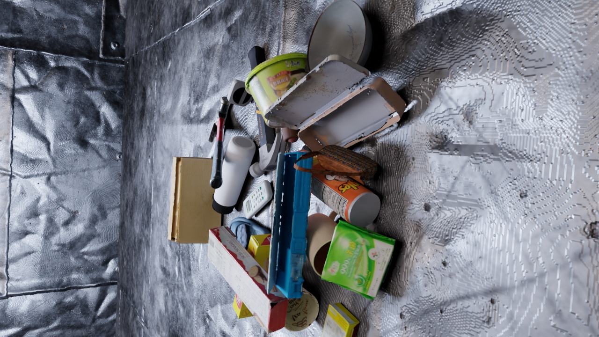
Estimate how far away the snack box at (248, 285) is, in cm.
86.8
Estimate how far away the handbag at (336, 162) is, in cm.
65.5
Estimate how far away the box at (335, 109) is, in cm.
70.6
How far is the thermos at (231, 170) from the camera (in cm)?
113.5
